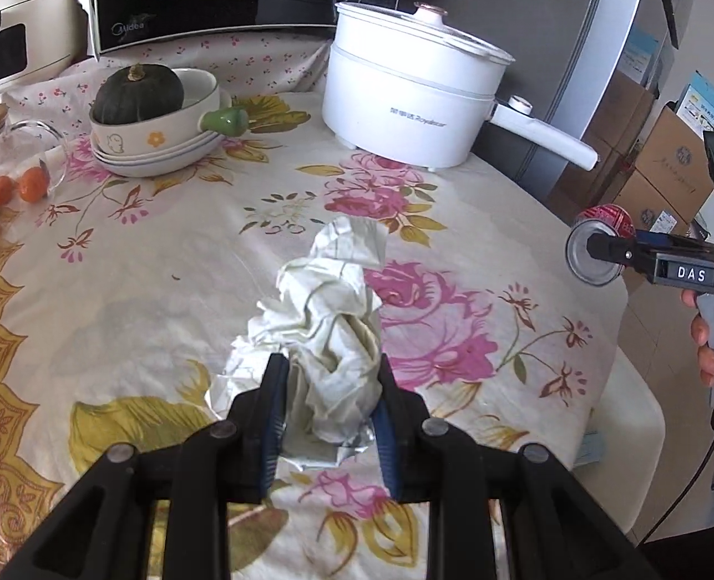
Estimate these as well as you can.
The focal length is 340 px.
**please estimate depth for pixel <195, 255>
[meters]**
0.255 meters.

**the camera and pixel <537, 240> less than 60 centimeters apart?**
Yes.

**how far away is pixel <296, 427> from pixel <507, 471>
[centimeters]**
6.7 centimeters.

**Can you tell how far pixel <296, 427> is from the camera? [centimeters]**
10.5 centimeters.

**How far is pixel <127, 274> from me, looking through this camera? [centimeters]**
22.7 centimeters.

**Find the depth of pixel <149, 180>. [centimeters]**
29.5 centimeters.

